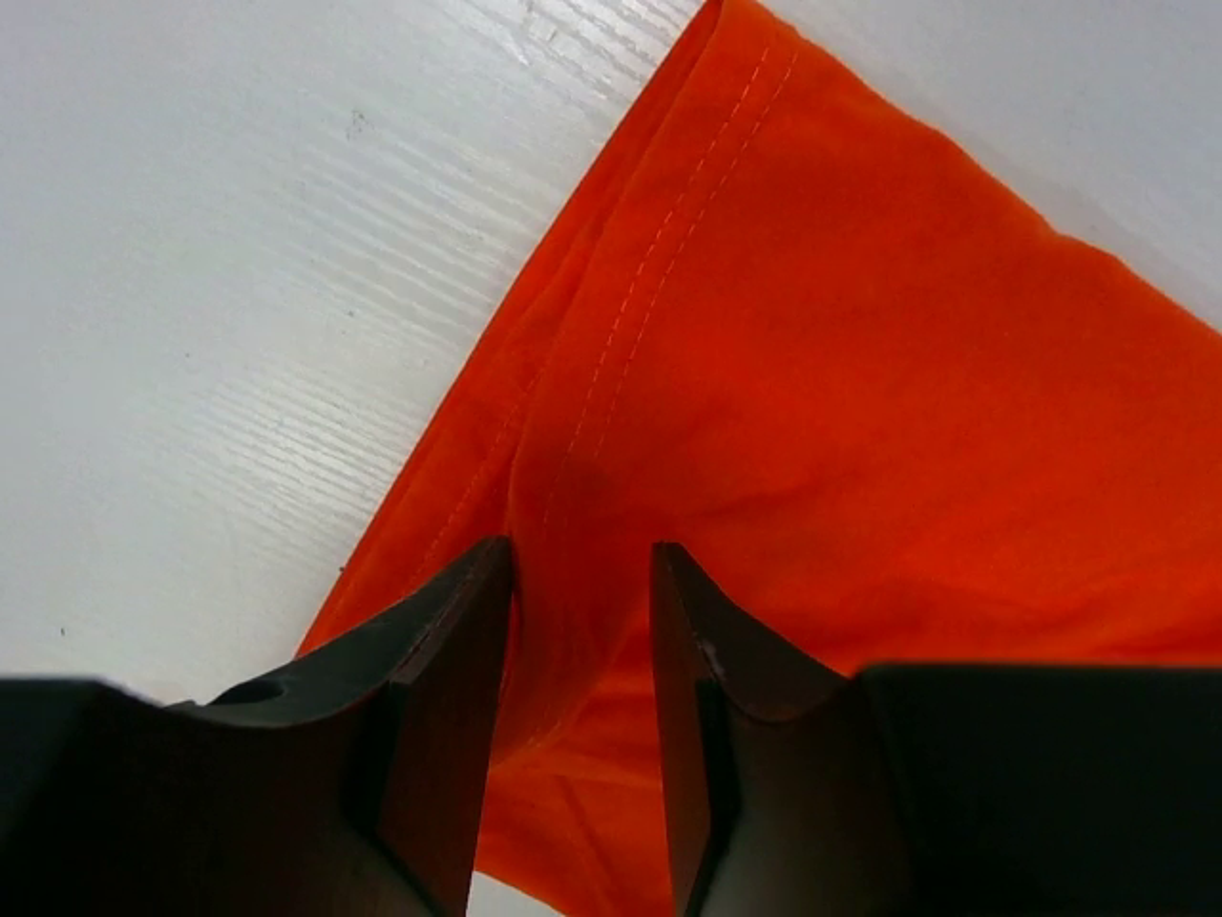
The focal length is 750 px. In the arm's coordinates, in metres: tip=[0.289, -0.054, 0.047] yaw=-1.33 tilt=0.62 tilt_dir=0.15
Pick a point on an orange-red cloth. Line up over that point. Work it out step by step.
Orange-red cloth: at (791, 348)
Where the gripper would land: (573, 515)
Offset right in the image ≈ 0.050 m
Offset up in the image ≈ 0.038 m
Image right, in the arm's axes = (cos(yaw), sin(yaw)) = (cos(-1.33), sin(-1.33)) = (0.238, -0.971)
Image up, in the arm's axes = (-sin(yaw), cos(yaw)) = (0.971, 0.238)
Move = offset right · image right + offset up · image up = 0.050 · (0.238, -0.971) + 0.038 · (0.971, 0.238) = (0.049, -0.040) m
Goal = tip + move = (0.289, -0.054) + (0.049, -0.040) = (0.338, -0.094) m
Length of the move = √(0.049² + (-0.040)²) = 0.063 m
Lined up before the move (within 0.02 m)? 0.063 ≥ 0.02, so no
